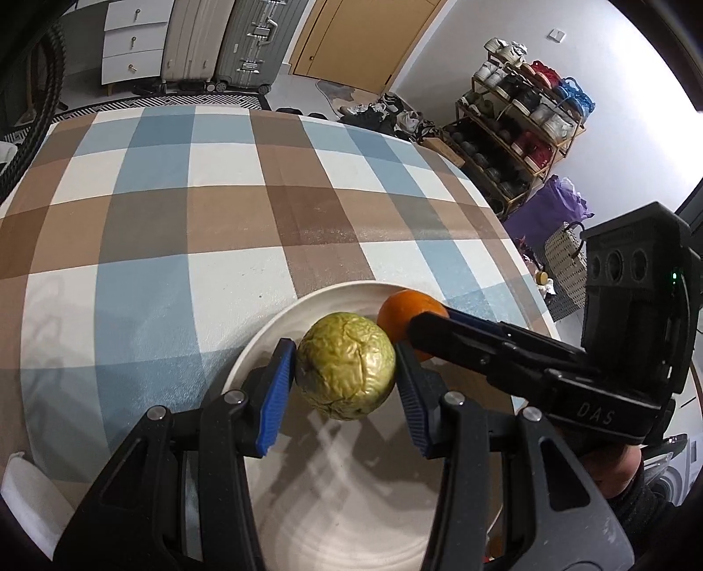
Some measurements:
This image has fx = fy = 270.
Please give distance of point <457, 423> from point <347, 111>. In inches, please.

86.0in.

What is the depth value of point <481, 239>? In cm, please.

38.2cm.

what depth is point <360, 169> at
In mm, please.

332mm.

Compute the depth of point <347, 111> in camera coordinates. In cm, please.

180.4cm.

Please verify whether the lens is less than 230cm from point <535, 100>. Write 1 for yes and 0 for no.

1

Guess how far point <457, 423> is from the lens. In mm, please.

70mm.

